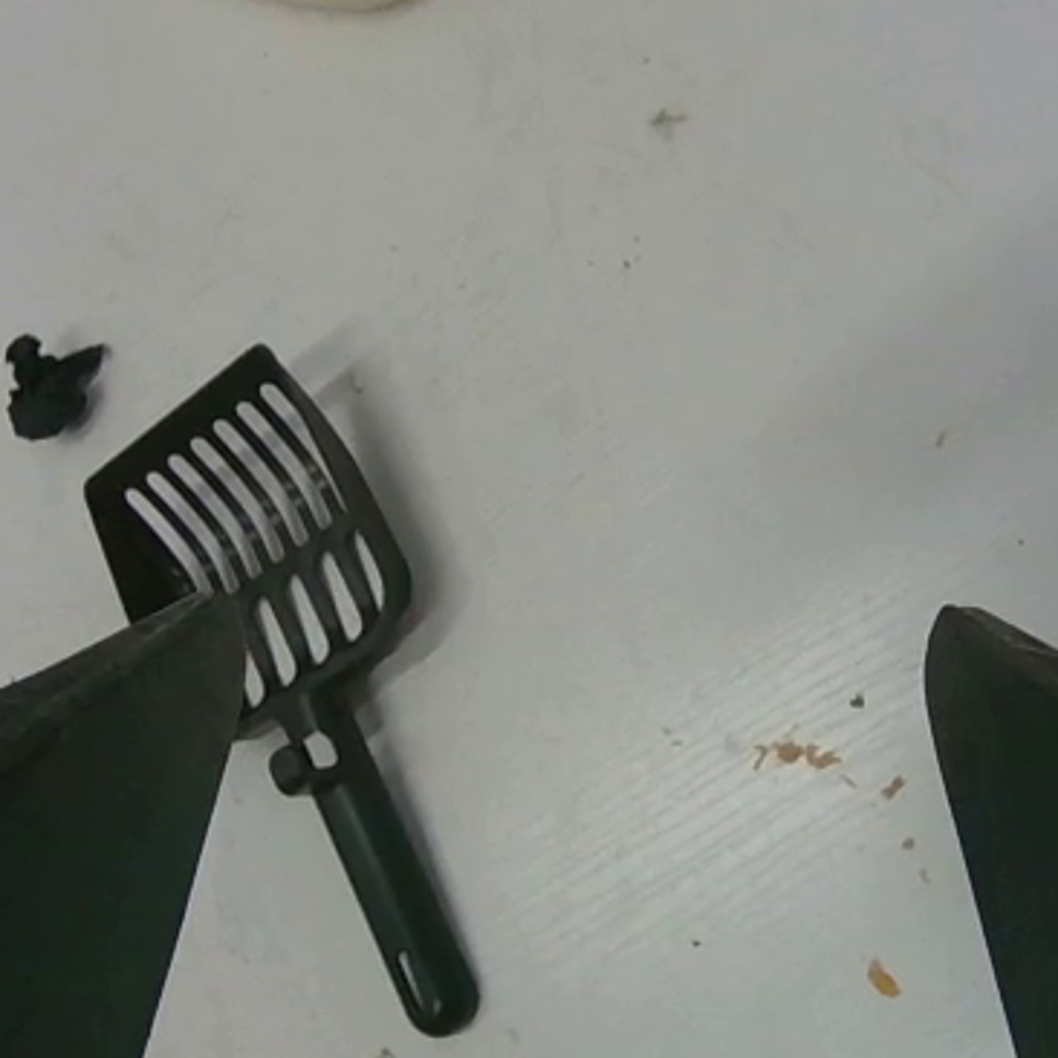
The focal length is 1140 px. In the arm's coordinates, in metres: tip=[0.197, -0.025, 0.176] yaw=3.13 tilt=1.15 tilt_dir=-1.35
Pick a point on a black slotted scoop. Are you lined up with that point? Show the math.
Black slotted scoop: pixel (244, 498)
Spot straight below the gripper: (891, 687)
Gap right in the image ~ -0.224 m
Gap up in the image ~ 0.069 m
Image right, in the arm's axes = (cos(yaw), sin(yaw)) = (cos(3.13), sin(3.13)) = (-1.000, 0.012)
Image up, in the arm's axes = (-sin(yaw), cos(yaw)) = (-0.012, -1.000)
Move = gap right * image right + gap up * image up = -0.224 * (-1.000, 0.012) + 0.069 * (-0.012, -1.000) = (0.223, -0.072) m
Goal = tip + move = (0.197, -0.025) + (0.223, -0.072) = (0.420, -0.097) m
Distance to move = sqrt(0.223**2 + (-0.072)**2) = 0.234 m
Lined up (within 0.02 m)? 0.234 >= 0.02, so no
